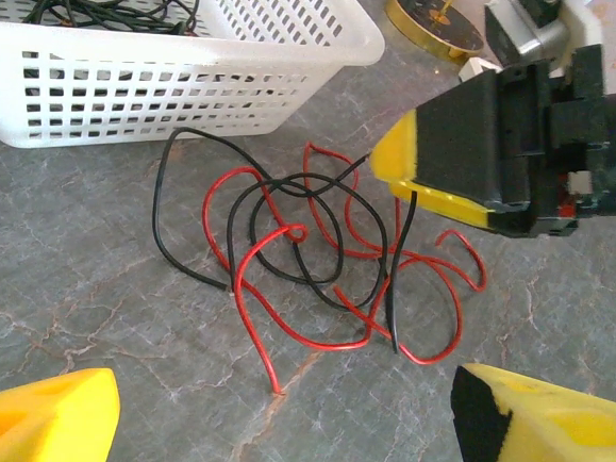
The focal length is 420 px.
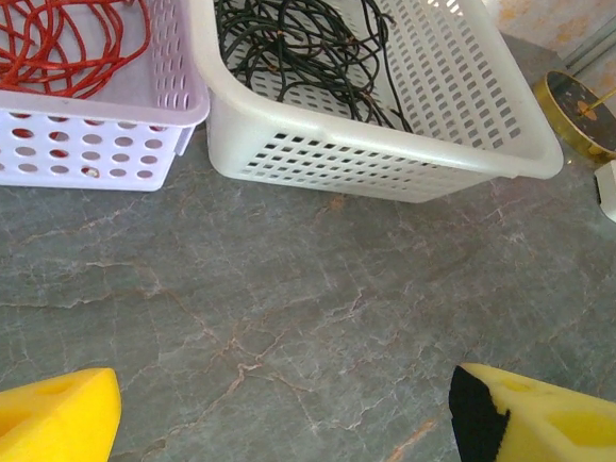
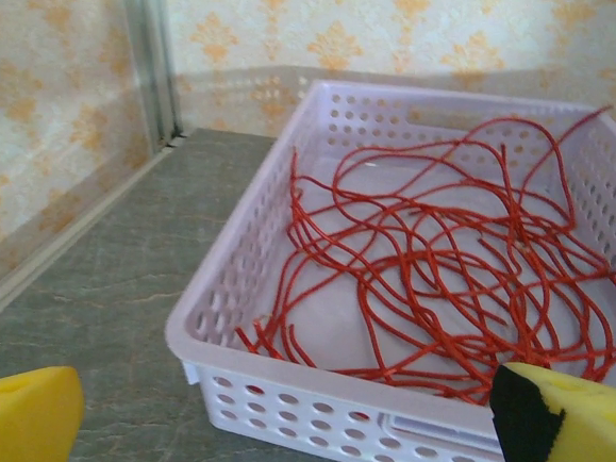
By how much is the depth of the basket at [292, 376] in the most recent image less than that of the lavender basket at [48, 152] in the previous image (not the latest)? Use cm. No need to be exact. 5 cm
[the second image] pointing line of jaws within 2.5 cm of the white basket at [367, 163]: no
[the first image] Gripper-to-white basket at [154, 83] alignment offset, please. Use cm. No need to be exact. left by 7 cm / up by 5 cm
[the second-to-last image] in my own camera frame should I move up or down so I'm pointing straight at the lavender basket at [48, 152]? up
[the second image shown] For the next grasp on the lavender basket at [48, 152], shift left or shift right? left
